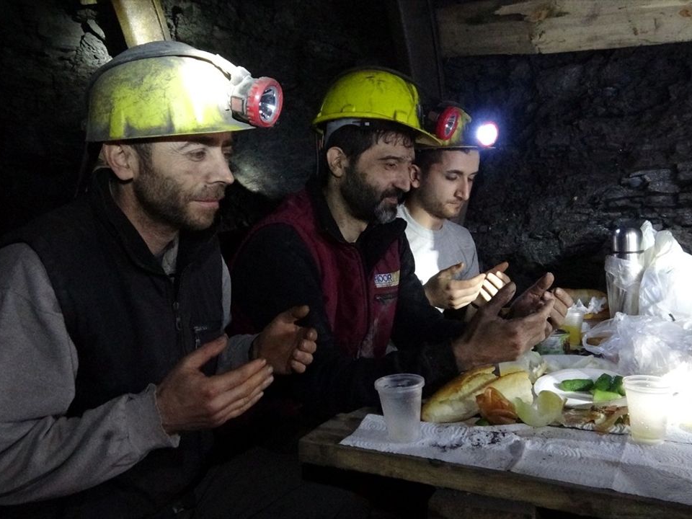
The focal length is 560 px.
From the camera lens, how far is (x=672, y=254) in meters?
3.59

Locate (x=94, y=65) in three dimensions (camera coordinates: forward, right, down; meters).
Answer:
(5.43, -2.41, -1.85)

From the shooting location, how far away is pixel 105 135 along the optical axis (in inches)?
87.6

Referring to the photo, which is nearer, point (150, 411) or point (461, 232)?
point (150, 411)

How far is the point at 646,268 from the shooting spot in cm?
374

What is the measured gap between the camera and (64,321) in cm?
188

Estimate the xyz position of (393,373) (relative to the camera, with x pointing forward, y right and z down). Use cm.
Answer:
(230, 20, 47)

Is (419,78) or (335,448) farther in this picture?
(419,78)

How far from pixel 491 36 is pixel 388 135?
2.21 metres

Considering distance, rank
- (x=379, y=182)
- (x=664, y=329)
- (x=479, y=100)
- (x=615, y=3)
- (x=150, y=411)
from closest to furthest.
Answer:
(x=150, y=411), (x=664, y=329), (x=379, y=182), (x=615, y=3), (x=479, y=100)

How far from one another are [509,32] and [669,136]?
1.60 metres

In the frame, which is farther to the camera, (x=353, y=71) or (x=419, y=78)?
(x=419, y=78)

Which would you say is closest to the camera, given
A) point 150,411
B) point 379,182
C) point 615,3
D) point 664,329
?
point 150,411

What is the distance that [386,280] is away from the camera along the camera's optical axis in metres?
3.35

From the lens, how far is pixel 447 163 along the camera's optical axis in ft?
14.7

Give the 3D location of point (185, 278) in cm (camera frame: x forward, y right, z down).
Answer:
(234, -66, 8)

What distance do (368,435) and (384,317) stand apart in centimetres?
146

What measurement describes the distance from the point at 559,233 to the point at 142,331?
401cm

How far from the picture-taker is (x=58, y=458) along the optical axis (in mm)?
1684

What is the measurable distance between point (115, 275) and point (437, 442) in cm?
129

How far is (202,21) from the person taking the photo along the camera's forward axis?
213 inches

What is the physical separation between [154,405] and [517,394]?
1.29 metres

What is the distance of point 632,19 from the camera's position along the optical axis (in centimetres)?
442
